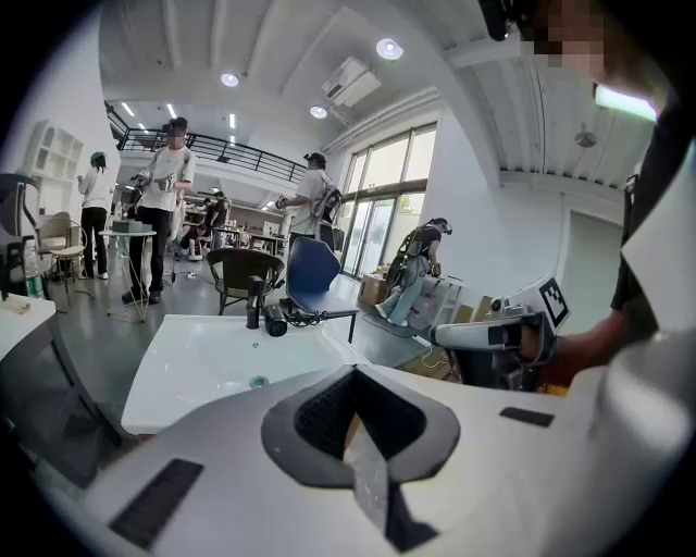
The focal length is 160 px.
> Estimate the camera's range to the hair dryer at (274, 321). Use centimetres. Tell me briefly.
It's 48 cm away.
> I'd like to know the distance between pixel (377, 289) and the hair dryer at (274, 321). Use centimetres. Tell me briefly.
Around 227 cm.
> Pixel (219, 259) or pixel (485, 227): which one is farther away from the camera? Tell me briefly.
The more distant is pixel (485, 227).
